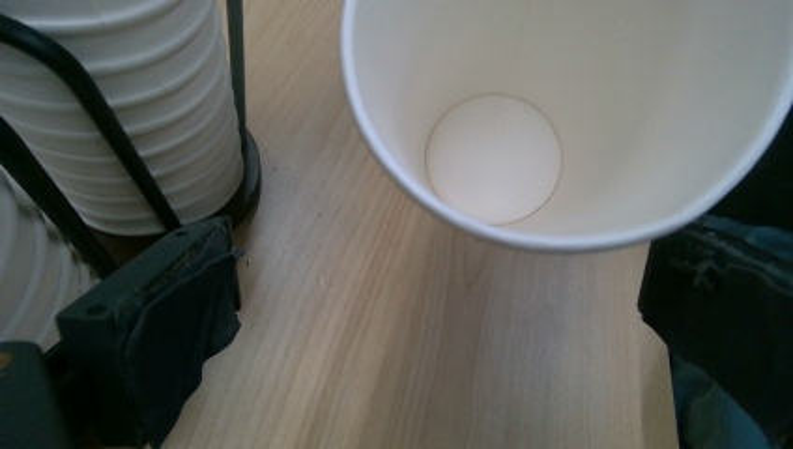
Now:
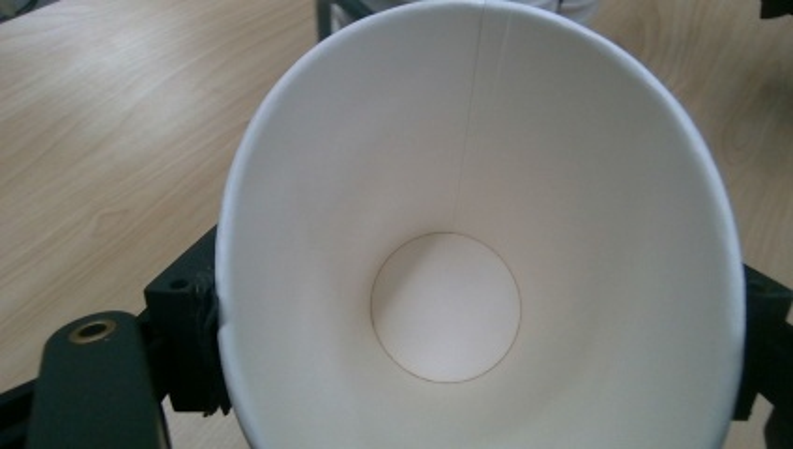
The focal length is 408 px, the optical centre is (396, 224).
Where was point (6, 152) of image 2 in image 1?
out of view
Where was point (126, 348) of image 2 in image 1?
on the gripper
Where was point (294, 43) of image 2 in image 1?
out of view
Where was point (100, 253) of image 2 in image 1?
out of view
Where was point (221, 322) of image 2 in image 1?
moved
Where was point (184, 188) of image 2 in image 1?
out of view
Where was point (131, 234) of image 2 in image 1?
out of view
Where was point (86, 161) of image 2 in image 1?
out of view
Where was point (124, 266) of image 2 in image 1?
out of view
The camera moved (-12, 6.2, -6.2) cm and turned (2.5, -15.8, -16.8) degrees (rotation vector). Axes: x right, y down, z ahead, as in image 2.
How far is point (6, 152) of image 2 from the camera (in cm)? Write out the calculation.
In image 1: out of view, so can't triangulate
Depth by eye: about 23.8 cm
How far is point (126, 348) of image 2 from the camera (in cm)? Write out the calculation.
In image 1: it moves with the camera, so can't triangulate
Depth by eye: about 5.8 cm
